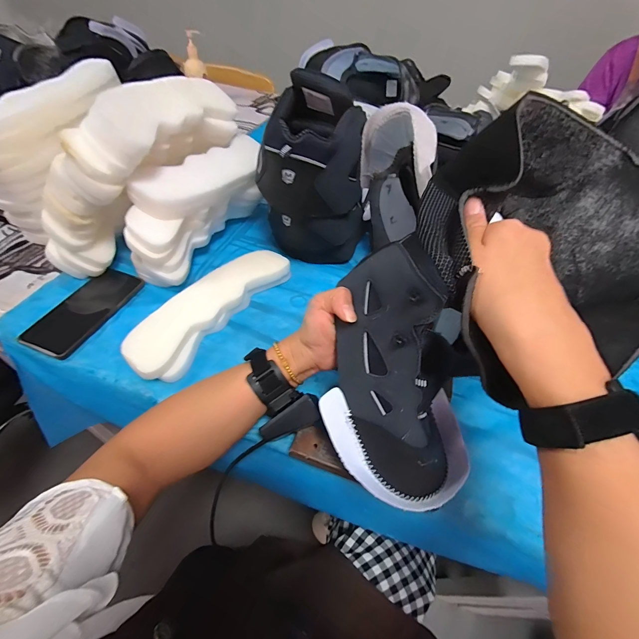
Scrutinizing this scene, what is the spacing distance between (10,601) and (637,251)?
453mm

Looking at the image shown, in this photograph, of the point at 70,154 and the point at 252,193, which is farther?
the point at 252,193

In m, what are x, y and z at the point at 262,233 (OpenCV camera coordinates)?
(-0.116, -0.175, 0.655)

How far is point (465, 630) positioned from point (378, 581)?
70.9cm

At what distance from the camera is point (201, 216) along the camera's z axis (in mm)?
504

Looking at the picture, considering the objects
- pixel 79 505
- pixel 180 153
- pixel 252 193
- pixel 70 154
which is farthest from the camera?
pixel 252 193

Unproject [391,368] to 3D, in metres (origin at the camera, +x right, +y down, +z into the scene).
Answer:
(0.063, 0.043, 0.281)

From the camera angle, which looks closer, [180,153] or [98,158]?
[98,158]

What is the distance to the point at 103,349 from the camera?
1.460 ft

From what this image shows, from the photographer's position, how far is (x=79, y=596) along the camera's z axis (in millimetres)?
181

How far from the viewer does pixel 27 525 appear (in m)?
0.223

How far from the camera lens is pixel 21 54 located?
515 mm

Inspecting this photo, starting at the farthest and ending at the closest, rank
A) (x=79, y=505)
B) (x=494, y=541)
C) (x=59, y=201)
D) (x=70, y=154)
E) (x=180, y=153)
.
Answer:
(x=180, y=153), (x=59, y=201), (x=70, y=154), (x=494, y=541), (x=79, y=505)

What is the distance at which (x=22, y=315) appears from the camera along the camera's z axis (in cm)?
46.7

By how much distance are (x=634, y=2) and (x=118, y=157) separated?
272.5 cm

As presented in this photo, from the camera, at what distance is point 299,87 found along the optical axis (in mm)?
453

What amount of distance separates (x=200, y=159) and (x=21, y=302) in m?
0.345

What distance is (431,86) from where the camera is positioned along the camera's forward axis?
3.483ft

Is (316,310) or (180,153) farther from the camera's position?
(180,153)

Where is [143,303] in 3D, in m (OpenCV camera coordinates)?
(-0.279, -0.026, 0.510)

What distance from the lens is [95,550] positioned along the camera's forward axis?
0.756 feet

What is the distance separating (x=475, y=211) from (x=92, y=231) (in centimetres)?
51.3

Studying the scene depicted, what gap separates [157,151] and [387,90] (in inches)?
35.85
